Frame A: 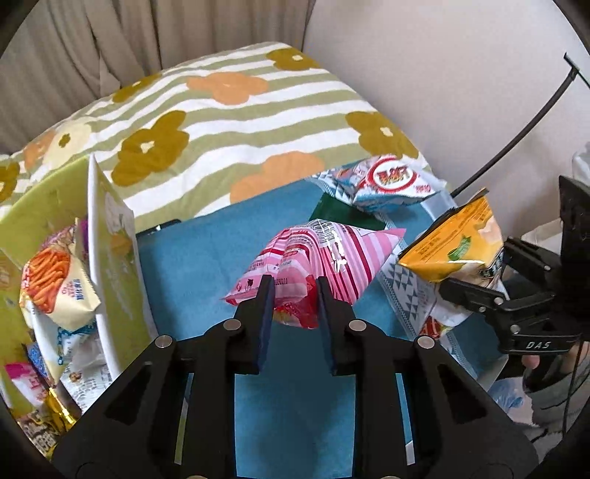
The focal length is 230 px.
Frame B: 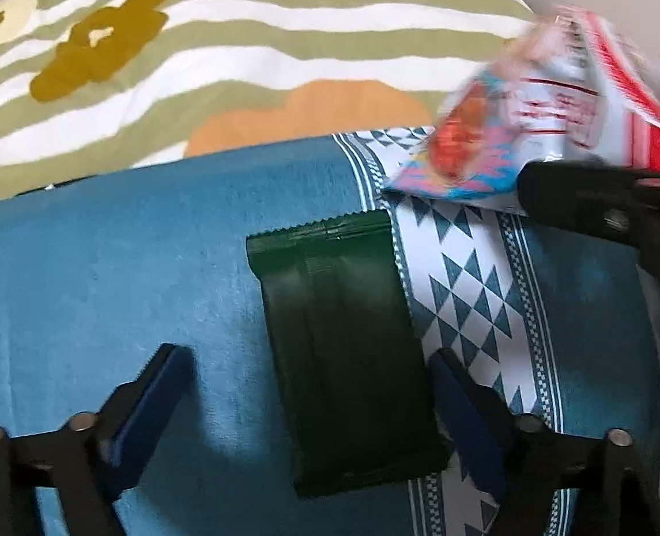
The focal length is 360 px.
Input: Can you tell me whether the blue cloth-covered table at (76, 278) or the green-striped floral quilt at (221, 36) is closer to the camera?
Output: The blue cloth-covered table
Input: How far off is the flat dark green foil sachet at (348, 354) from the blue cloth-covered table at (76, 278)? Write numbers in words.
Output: Eleven centimetres
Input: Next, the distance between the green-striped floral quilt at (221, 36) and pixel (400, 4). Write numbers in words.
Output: Twenty-nine centimetres
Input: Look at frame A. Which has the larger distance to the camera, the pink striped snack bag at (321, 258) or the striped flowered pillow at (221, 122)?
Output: The striped flowered pillow
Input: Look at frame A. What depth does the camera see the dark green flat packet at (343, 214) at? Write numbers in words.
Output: Thirty centimetres
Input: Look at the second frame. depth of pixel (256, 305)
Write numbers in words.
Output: Twelve centimetres
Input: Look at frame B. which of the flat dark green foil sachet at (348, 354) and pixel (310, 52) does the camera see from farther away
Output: Pixel (310, 52)
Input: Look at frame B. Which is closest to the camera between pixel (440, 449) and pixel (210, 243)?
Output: Pixel (440, 449)
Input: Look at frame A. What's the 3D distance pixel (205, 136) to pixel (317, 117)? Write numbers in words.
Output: Thirty-five centimetres
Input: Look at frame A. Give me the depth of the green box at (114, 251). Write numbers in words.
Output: Sixteen centimetres
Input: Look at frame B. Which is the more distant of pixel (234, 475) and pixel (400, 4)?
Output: Pixel (400, 4)
